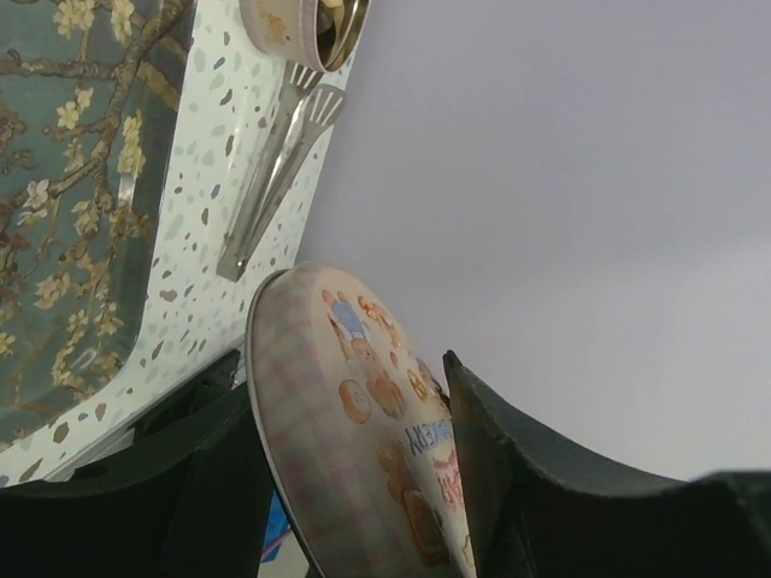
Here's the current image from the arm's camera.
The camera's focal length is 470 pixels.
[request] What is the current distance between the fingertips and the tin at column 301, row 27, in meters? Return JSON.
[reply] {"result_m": 0.333}
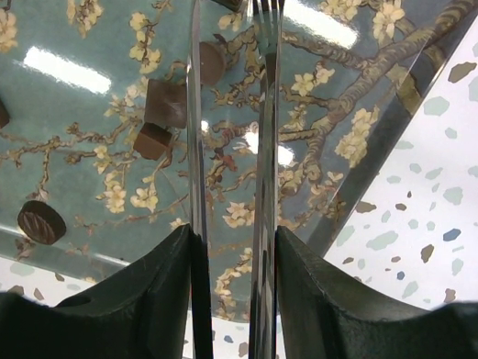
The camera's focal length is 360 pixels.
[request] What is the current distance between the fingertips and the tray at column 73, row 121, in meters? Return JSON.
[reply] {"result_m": 0.158}
